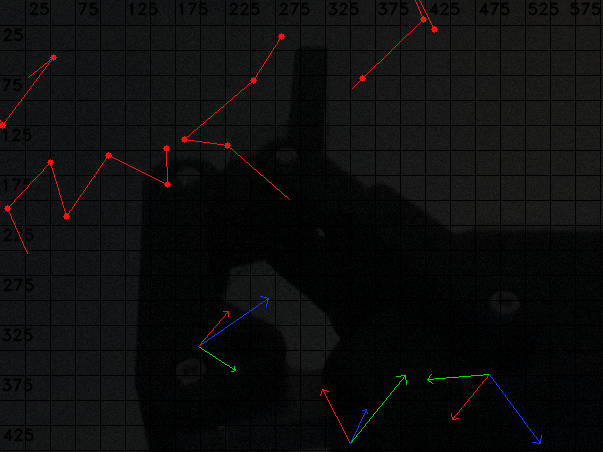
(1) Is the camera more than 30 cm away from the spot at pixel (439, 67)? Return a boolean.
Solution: true
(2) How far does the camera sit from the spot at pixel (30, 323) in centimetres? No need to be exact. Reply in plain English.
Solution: Roughly 49 cm from the viewpoint.
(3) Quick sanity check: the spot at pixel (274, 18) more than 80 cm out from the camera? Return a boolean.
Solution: false
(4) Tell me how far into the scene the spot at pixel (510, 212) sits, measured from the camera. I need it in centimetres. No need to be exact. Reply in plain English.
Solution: Estimated at 45 cm.
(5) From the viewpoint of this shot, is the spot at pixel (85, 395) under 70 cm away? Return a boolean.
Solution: true
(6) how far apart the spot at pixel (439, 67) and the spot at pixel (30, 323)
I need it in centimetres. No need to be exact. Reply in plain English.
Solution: Looks like 22 cm.
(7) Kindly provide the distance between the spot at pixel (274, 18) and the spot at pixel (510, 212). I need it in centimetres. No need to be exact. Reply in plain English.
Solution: Estimated: 13 cm.
